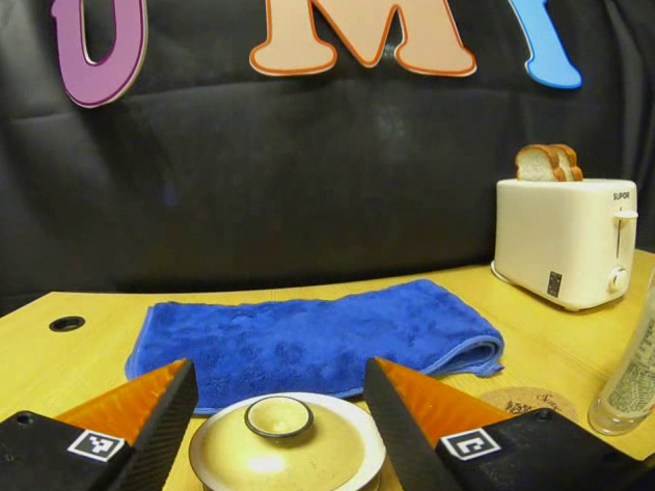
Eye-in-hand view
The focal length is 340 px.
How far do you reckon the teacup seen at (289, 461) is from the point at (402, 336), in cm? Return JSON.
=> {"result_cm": 17.8}
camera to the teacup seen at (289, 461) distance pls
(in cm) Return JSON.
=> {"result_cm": 10.7}
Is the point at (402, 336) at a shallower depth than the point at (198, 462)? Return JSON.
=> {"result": false}
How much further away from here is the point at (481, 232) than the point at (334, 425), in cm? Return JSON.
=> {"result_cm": 36.7}
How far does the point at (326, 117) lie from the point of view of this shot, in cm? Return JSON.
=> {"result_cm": 41.1}
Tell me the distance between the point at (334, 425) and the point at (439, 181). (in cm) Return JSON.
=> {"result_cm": 41.4}
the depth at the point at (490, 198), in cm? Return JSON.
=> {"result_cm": 47.6}
